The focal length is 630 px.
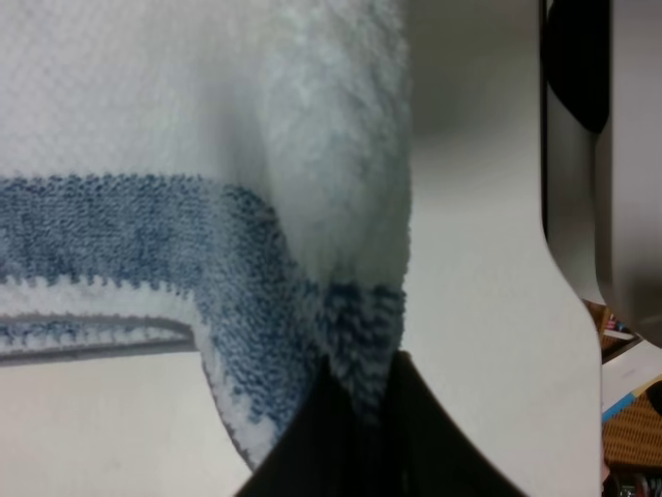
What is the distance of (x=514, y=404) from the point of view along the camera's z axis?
0.900 ft

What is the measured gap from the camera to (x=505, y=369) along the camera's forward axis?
0.271 m

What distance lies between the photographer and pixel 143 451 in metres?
0.290

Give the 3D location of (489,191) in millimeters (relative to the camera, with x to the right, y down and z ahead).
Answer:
(66, -23, 259)

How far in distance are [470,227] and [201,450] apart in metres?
0.156

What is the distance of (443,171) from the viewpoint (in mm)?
259

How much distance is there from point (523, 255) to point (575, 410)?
73 millimetres

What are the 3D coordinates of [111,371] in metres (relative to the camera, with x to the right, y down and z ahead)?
(-0.098, 0.056, 0.284)

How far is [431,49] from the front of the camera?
251 mm

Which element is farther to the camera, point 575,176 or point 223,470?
point 223,470

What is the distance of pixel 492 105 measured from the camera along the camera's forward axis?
0.253 metres

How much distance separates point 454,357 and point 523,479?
0.065m

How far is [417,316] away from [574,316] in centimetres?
6.5

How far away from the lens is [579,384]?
272 mm

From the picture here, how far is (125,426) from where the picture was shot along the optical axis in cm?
28.8

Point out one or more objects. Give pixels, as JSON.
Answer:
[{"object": "blue-striped cloth", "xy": [238, 311]}]
